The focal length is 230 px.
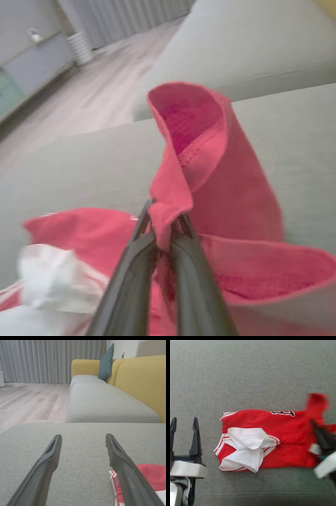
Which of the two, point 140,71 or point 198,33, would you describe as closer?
point 198,33

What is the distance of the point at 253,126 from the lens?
1.058 ft

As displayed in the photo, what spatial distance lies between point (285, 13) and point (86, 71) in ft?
8.940

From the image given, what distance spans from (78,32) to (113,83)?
1.644 m

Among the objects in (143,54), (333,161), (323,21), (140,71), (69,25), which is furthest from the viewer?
(69,25)

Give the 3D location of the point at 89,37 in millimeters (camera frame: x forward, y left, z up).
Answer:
(3875, 1293, 2132)

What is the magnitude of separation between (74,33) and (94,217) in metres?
3.725

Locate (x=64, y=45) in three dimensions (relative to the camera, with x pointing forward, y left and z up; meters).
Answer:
(2.847, 1.263, 1.494)

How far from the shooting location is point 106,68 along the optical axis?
8.727 feet

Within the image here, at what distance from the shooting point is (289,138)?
27.7cm

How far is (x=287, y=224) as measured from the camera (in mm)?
199

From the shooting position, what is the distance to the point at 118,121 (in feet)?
4.838

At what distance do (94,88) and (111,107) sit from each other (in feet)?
2.292

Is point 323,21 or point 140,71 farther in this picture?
point 140,71

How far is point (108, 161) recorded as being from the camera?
0.390 meters

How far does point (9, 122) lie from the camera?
8.130 ft

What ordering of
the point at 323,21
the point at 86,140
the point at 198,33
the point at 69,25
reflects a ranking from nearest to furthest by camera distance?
the point at 86,140, the point at 323,21, the point at 198,33, the point at 69,25

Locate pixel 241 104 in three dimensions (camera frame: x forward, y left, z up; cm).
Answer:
(39.1, -12.2, 10.4)

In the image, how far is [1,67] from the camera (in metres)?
2.106

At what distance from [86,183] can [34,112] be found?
2.465 m

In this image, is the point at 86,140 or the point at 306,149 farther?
the point at 86,140

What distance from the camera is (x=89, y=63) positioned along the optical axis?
3269 millimetres

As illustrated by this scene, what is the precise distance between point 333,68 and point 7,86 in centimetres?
255.2
